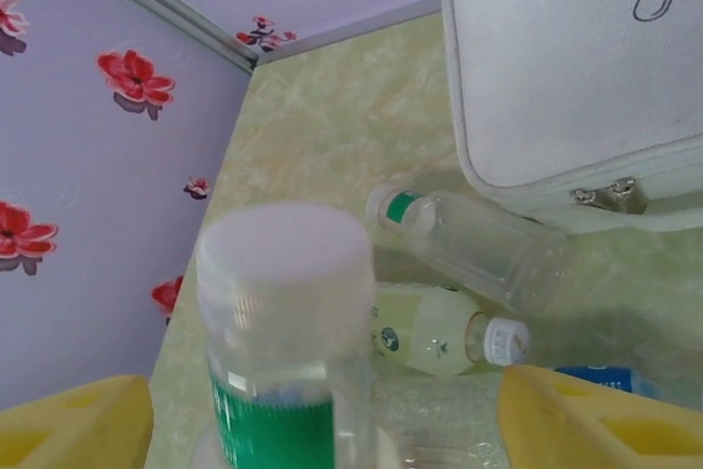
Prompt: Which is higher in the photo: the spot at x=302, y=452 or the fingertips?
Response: The fingertips

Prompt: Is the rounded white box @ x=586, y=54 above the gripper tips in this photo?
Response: Yes

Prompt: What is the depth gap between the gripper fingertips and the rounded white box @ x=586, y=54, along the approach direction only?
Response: 21.9 cm

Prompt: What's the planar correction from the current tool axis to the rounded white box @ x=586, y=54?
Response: Right 15.4 cm, up 3.4 cm

